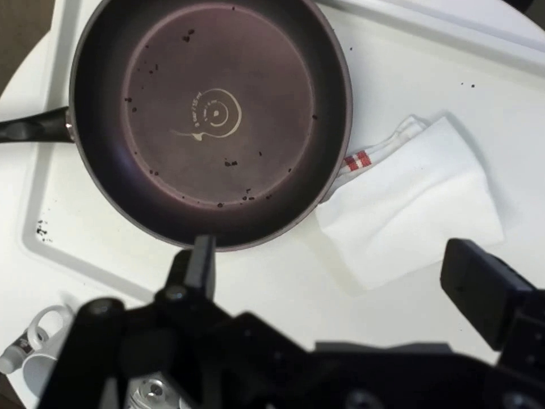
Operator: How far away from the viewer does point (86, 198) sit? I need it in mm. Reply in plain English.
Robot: Looks like 564 mm.
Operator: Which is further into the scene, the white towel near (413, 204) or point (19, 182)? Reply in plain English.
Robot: Point (19, 182) is deeper.
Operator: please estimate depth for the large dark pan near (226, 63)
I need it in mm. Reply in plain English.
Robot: Close to 479 mm.
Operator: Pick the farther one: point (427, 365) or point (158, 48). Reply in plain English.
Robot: Point (158, 48) is further away.
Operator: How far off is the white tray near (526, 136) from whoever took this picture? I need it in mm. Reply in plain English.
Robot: About 447 mm.
